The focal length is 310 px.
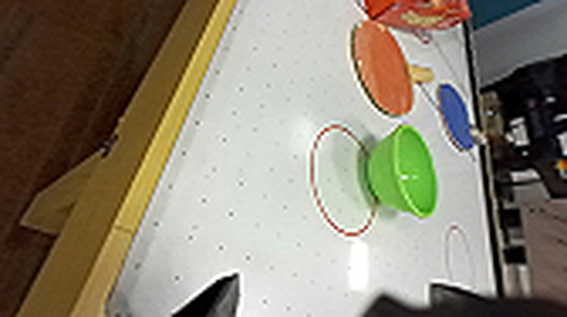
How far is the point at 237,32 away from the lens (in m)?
0.277

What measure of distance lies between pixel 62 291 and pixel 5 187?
2.517 feet

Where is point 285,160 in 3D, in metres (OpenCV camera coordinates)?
(0.002, 0.001, 0.282)

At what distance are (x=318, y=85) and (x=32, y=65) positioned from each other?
33.47 inches

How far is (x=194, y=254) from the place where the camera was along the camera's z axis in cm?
20.2

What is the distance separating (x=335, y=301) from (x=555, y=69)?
2193 millimetres

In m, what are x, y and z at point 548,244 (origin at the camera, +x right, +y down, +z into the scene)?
(1.492, 0.484, 1.721)

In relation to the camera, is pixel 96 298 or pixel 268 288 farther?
pixel 268 288

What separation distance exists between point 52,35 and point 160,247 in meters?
0.964

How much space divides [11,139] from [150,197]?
2.699 ft

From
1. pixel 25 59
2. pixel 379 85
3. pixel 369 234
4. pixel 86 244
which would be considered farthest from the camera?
pixel 25 59

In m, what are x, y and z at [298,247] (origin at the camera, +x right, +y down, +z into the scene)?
(0.014, 0.079, 0.271)

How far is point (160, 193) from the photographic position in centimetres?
19.6

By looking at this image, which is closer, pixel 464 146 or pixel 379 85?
pixel 379 85

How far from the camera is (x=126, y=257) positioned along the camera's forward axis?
17.4 cm

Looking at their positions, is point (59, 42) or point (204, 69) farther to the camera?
point (59, 42)

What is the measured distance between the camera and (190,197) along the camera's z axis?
8.26 inches

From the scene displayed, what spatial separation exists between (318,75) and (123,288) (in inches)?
10.99

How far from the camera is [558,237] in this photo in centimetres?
170.6

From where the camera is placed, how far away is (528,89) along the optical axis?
1.837 metres

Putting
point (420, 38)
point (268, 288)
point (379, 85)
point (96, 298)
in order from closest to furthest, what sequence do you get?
point (96, 298), point (268, 288), point (379, 85), point (420, 38)

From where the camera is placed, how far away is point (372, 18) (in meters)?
0.480

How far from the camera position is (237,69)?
0.267 m
